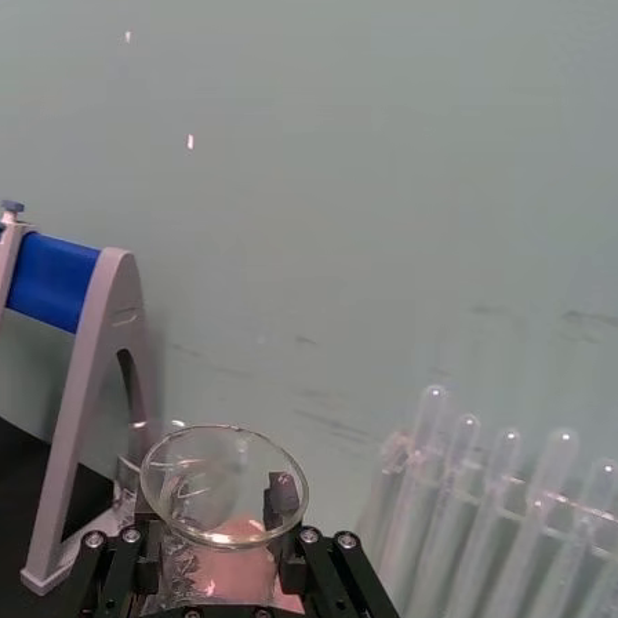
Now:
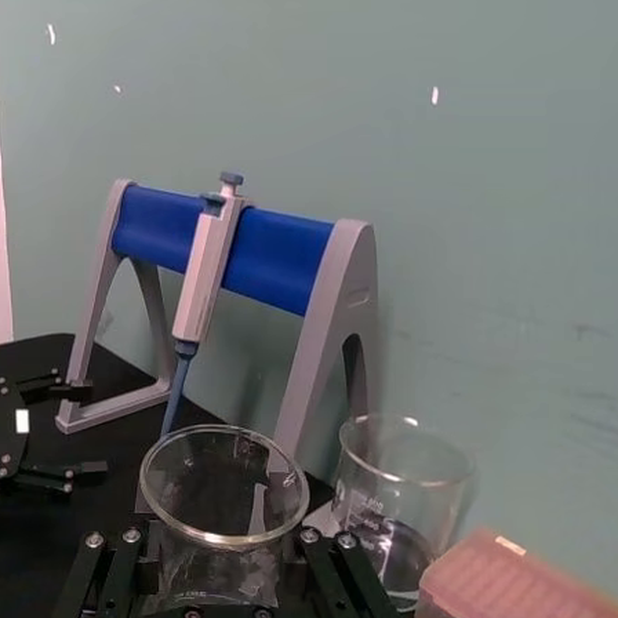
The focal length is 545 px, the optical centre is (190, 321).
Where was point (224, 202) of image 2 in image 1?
[4, 228]
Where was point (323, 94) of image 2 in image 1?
[103, 131]
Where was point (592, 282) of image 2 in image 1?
[305, 302]
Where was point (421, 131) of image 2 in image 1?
[181, 171]
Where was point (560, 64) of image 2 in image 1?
[274, 127]
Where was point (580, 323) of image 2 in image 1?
[299, 335]
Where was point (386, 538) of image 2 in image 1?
hidden
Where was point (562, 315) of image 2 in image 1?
[287, 329]
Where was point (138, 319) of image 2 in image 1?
out of view
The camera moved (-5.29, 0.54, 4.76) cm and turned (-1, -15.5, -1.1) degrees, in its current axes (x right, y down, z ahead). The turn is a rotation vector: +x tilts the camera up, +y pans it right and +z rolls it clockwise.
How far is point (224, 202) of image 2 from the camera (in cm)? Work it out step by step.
Same point in image 1: (4, 228)
Lens distortion: small
Without the rotation = (4, 228) rotated by (1, 15.5, 1.1) degrees = (160, 221)
Disparity in x = 160 - 224 = -64 px
Pixels from centre = 160 - 190 = -30 px
Depth = (focal length * move right - pixels from centre * move ahead) / disparity = (545 * (-5.29) - (-30) * 4.76) / (-64) = (-2883.05 - (-142.8)) / (-64) = -2740.25 / (-64) = 42.8 cm
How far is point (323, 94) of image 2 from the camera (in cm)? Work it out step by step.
Same point in image 1: (103, 131)
Lens distortion: small
Without the rotation = (103, 131) rotated by (1, 15.5, 1.1) degrees = (255, 121)
Disparity in x = 255 - 323 = -68 px
Pixels from centre = 255 - 190 = 65 px
Depth = (focal length * move right - pixels from centre * move ahead) / disparity = (545 * (-5.29) - 65 * 4.76) / (-68) = (-2883.05 - 309.4) / (-68) = -3192.45 / (-68) = 46.9 cm
